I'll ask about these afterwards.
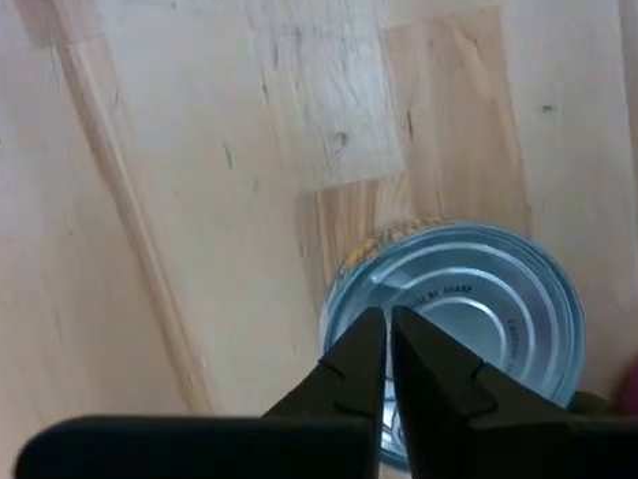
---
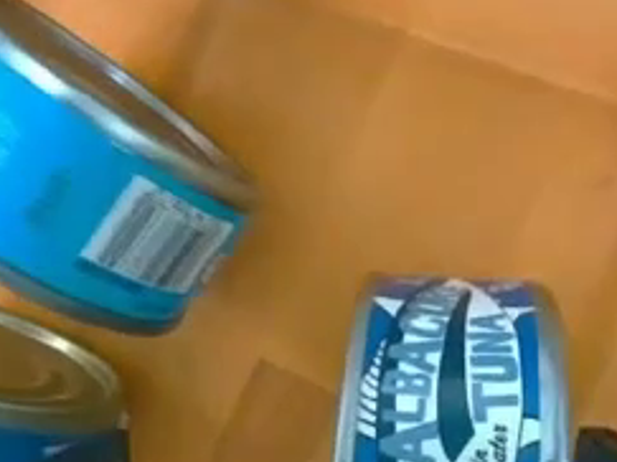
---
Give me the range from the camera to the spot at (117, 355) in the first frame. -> 166 millimeters
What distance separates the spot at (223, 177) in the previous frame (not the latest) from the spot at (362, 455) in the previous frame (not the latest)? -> 132 millimeters
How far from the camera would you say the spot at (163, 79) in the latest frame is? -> 210 millimeters
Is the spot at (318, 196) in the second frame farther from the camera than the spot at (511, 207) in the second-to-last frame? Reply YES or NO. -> YES
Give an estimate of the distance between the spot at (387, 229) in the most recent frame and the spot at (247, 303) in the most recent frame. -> 39 millimeters
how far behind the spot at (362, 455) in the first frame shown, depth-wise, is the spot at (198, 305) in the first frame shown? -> 129 millimeters
